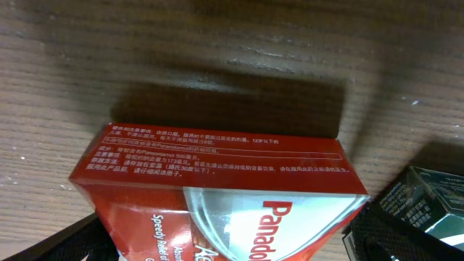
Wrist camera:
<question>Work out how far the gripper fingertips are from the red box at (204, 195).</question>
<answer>Close to 0.036 meters.</answer>
